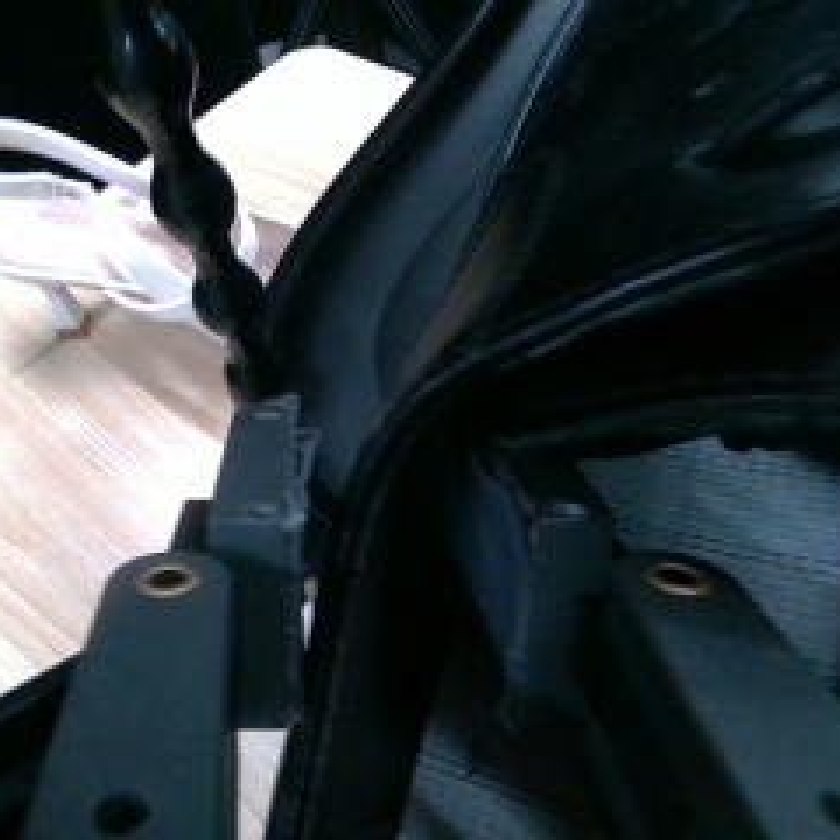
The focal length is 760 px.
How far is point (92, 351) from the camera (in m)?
0.37
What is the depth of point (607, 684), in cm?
6.9
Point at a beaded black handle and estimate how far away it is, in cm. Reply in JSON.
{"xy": [190, 194], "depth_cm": 14.1}
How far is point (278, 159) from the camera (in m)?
0.43
